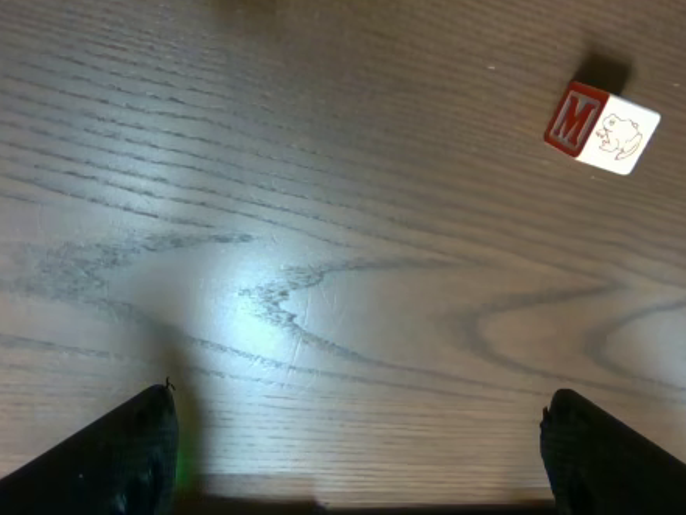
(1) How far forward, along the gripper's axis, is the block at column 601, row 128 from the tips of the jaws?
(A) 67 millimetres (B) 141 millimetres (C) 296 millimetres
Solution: (B)
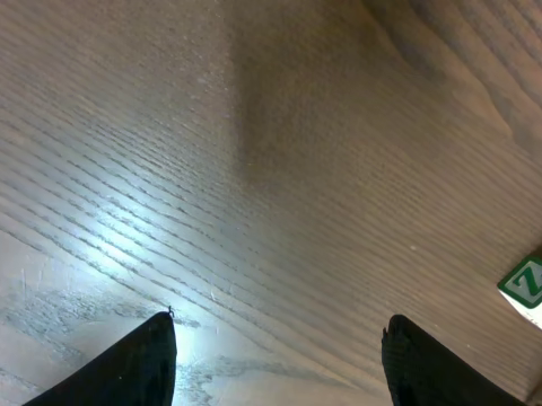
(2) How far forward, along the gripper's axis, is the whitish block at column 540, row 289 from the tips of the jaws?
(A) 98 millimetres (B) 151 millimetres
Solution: (A)
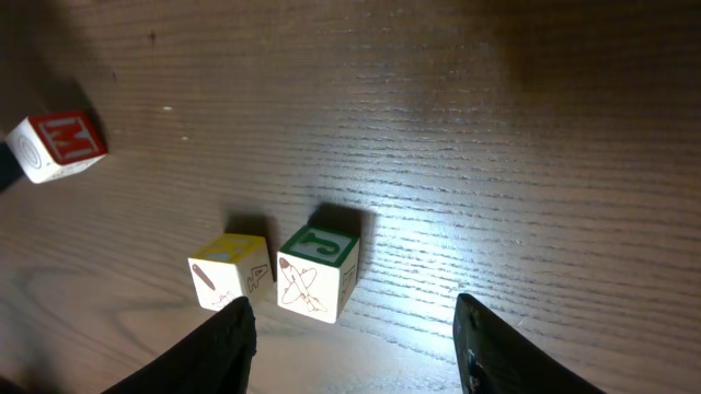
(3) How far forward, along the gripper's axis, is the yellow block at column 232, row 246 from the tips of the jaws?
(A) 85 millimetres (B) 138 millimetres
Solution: (A)
